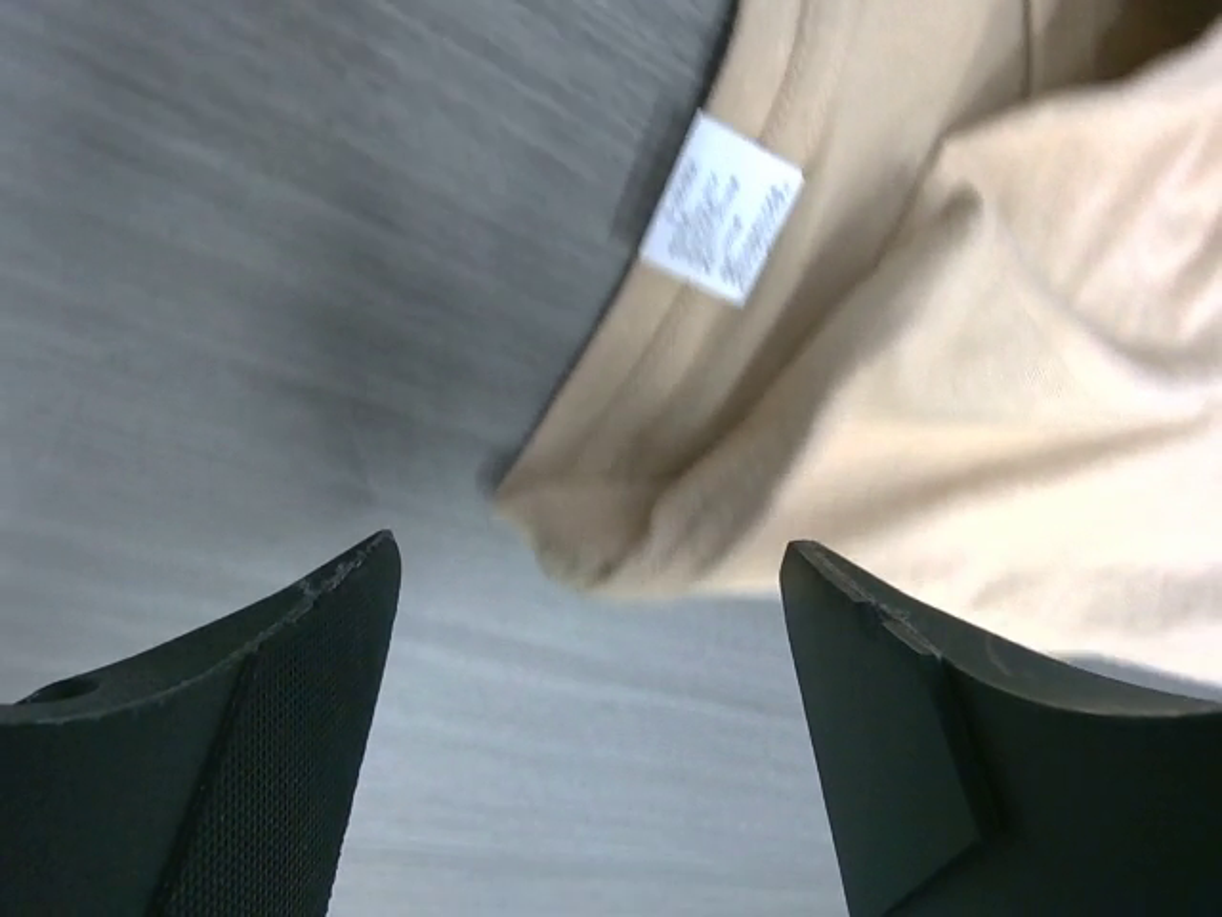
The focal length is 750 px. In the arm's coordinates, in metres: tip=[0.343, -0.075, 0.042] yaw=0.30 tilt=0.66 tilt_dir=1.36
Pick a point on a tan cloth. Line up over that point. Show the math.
Tan cloth: at (961, 390)
Where the gripper would land: (552, 505)
Error right in the image: about 0.118 m
Error up in the image: about 0.019 m
Image right, in the arm's axes = (cos(yaw), sin(yaw)) = (cos(0.30), sin(0.30)) = (0.955, 0.296)
Image up, in the arm's axes = (-sin(yaw), cos(yaw)) = (-0.296, 0.955)
Move = error right * image right + error up * image up = 0.118 * (0.955, 0.296) + 0.019 * (-0.296, 0.955) = (0.107, 0.053) m
Goal = tip + move = (0.343, -0.075) + (0.107, 0.053) = (0.450, -0.022) m
Length of the move = sqrt(0.107^2 + 0.053^2) = 0.119 m
Lined up already (within 0.02 m)? 0.119 >= 0.02, so no
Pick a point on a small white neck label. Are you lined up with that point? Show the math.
Small white neck label: at (732, 191)
Where the gripper would land: (552, 505)
Error right in the image: about 0.041 m
Error up in the image: about 0.069 m
Image right, in the arm's axes = (cos(yaw), sin(yaw)) = (cos(0.30), sin(0.30)) = (0.955, 0.296)
Image up, in the arm's axes = (-sin(yaw), cos(yaw)) = (-0.296, 0.955)
Move = error right * image right + error up * image up = 0.041 * (0.955, 0.296) + 0.069 * (-0.296, 0.955) = (0.019, 0.078) m
Goal = tip + move = (0.343, -0.075) + (0.019, 0.078) = (0.362, 0.003) m
Length of the move = sqrt(0.019^2 + 0.078^2) = 0.080 m
Lined up (within 0.02 m)? 0.080 >= 0.02, so no
